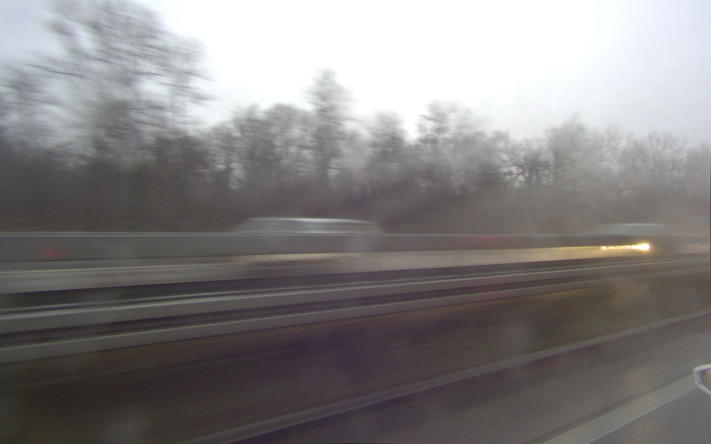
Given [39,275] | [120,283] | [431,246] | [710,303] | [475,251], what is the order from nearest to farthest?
[39,275]
[120,283]
[431,246]
[475,251]
[710,303]

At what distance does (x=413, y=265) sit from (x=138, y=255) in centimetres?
315

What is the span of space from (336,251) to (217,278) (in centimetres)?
121

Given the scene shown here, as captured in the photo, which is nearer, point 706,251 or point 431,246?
point 431,246

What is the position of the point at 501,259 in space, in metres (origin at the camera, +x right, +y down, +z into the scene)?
(2.24, 0.52, 5.71)

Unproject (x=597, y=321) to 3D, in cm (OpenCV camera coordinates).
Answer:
(345, 135, 525)

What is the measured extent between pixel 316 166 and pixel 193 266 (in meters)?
35.1

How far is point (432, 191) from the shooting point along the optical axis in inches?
1858

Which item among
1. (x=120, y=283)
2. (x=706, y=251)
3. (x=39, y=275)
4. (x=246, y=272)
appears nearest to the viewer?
(x=39, y=275)

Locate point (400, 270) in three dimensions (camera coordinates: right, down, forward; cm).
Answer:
(58, 60, 500)

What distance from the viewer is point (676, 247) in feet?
28.9

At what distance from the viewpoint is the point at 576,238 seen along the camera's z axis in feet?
20.1

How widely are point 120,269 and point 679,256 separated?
11254 mm

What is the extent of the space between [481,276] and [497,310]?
89 cm

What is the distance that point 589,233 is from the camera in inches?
253

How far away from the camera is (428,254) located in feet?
14.8

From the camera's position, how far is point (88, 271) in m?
2.76

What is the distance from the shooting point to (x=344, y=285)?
12.4 ft

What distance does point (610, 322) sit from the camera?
5.28 meters

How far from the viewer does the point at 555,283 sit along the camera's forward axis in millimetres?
5313

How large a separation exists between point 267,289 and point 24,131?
5113 centimetres

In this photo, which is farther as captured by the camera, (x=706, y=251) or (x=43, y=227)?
(x=706, y=251)

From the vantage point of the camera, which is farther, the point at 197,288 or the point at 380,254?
the point at 380,254
